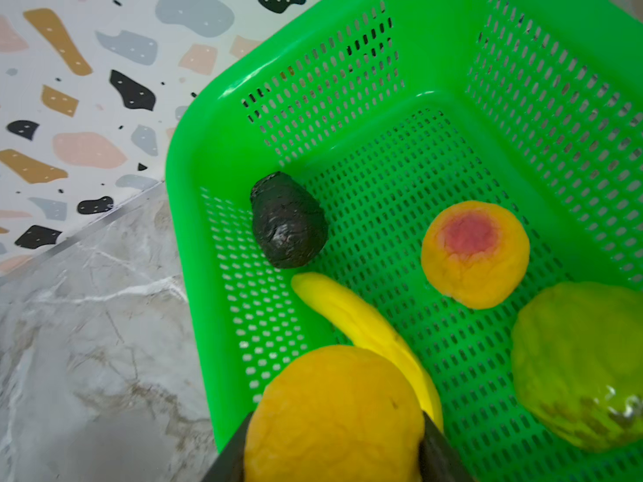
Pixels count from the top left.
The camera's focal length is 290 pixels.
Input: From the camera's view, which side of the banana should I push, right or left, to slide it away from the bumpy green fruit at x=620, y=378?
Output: right
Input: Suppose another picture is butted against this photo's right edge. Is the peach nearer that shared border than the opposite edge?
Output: yes
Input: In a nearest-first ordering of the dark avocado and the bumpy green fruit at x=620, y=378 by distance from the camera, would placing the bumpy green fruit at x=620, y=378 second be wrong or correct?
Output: wrong
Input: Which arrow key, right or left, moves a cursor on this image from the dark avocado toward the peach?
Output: right
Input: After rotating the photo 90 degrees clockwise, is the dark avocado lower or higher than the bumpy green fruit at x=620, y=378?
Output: higher
